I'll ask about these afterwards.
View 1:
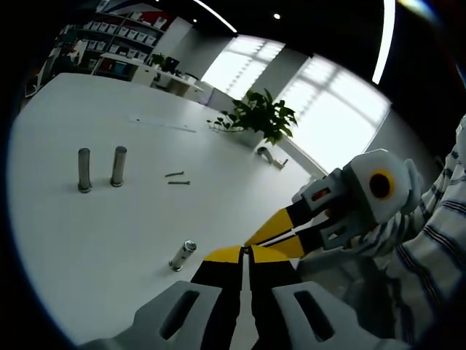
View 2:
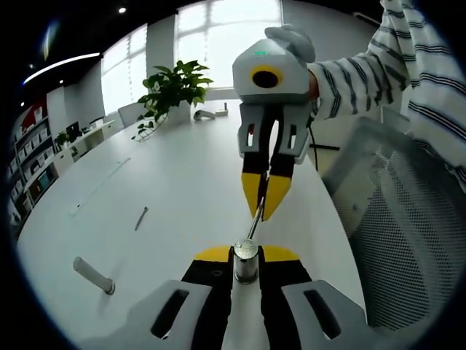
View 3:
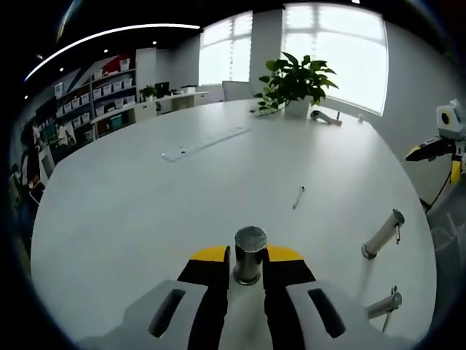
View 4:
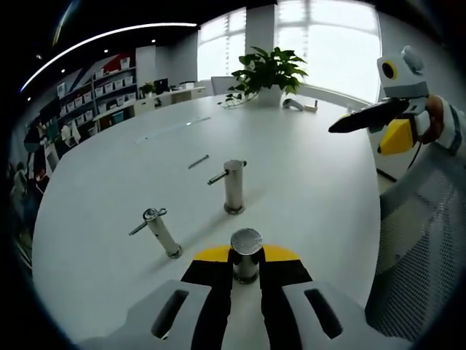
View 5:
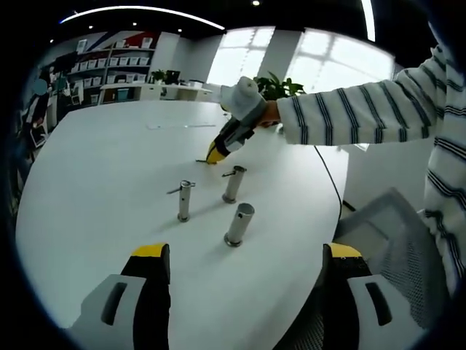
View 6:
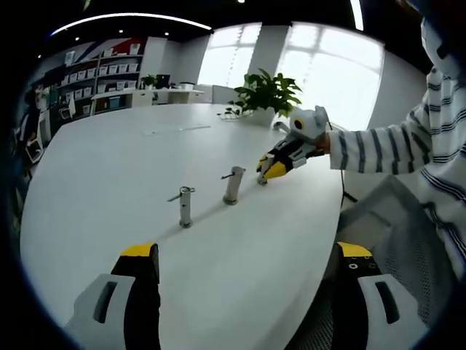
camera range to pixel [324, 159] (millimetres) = 670
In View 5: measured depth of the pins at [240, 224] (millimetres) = 173
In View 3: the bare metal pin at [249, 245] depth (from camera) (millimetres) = 86
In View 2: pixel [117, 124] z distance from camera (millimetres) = 2368
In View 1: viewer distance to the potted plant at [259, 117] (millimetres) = 846
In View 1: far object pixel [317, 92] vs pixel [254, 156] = pixel [317, 92]
